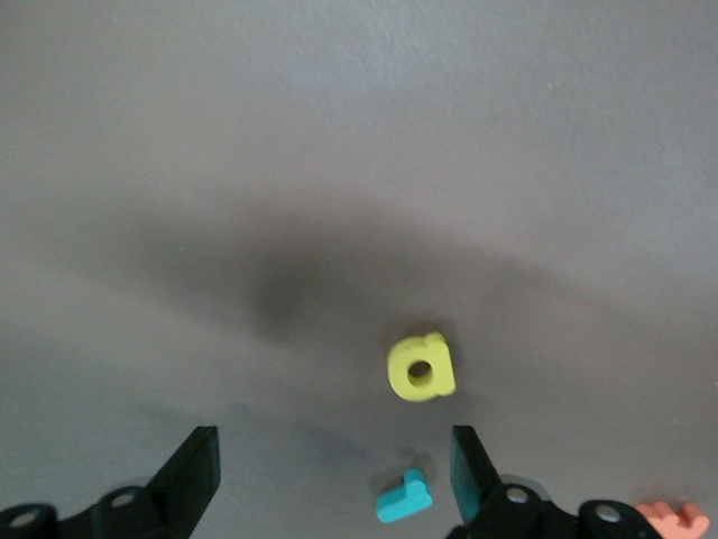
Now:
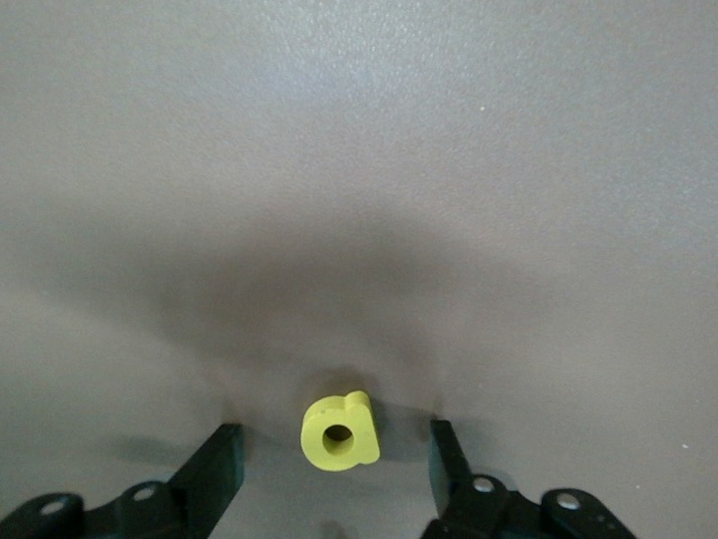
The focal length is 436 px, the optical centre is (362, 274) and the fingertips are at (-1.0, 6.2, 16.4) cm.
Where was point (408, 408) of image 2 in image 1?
[479, 347]
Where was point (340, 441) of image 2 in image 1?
[423, 374]
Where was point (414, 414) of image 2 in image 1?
[484, 352]
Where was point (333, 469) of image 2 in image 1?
[415, 400]
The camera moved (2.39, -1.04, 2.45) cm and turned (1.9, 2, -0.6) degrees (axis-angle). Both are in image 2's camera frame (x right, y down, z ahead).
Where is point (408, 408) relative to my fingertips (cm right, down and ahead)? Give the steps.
In image 1: (479, 347)
Lens distortion: small
Corrected for the turn = (479, 347) rotated by (-1.9, -2, 0.6) degrees = (463, 362)
Disparity in x = 463 - 408 = 55 px
Pixels from centre = 463 - 362 = 101 px
Depth = (focal length * move right - pixels from centre * move ahead) / disparity = (436 * 2.39 - 101 * 2.45) / 55 = (1042.04 - 247.45) / 55 = 794.59 / 55 = 14.4 cm
Right of the camera = (x - centre x) * depth / focal length = (408 - 362) * 14.4 / 436 = 1.5 cm
Down from the camera = (y - centre y) * depth / focal length = (408 - 274) * 14.4 / 436 = 4.4 cm
From the fingertips = (right, down, depth) - fingertips = (1.5, 4.4, 14.4) - (-1.0, 6.2, 16.4) = (2.5, -1.8, -2.0) cm
If I closed now, would that point be between the fingertips? no
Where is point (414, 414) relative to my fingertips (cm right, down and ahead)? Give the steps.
In image 1: (484, 352)
Lens distortion: small
Corrected for the turn = (484, 352) rotated by (-1.9, -2, 0.6) degrees = (468, 367)
Disparity in x = 468 - 414 = 54 px
Pixels from centre = 468 - 362 = 106 px
Depth = (focal length * move right - pixels from centre * move ahead) / disparity = (436 * 2.39 - 106 * 2.45) / 54 = (1042.04 - 259.7) / 54 = 782.34 / 54 = 14.5 cm
Right of the camera = (x - centre x) * depth / focal length = (414 - 362) * 14.5 / 436 = 1.7 cm
Down from the camera = (y - centre y) * depth / focal length = (414 - 274) * 14.5 / 436 = 4.7 cm
From the fingertips = (right, down, depth) - fingertips = (1.7, 4.7, 14.5) - (-1.0, 6.2, 16.4) = (2.7, -1.5, -1.9) cm
If I closed now, would that point be between the fingertips? maybe
